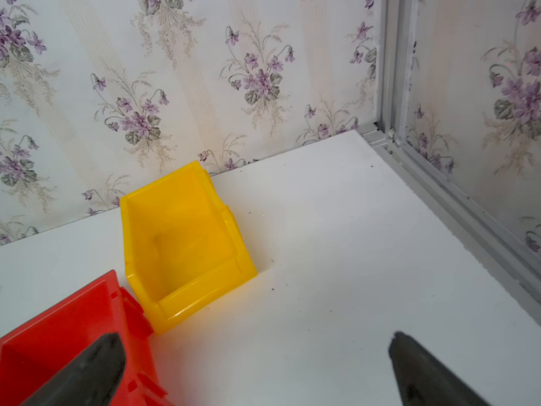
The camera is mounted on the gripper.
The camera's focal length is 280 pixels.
Estimate the camera's range to point 367,339. No need to be exact. Don't use digits. Twenty-seven centimetres.
Distance of point 101,190 from the lens? No need to be exact. Don't use digits. Fifty-one centimetres.
Given 60 centimetres, is point 228,372 nearer the camera than that? True or false? True.
Looking at this photo, what's the depth of point 258,187? No need to be exact. Don't use digits. Forty-six centimetres.
which is deeper point 499,296 or point 254,76 Point 254,76.
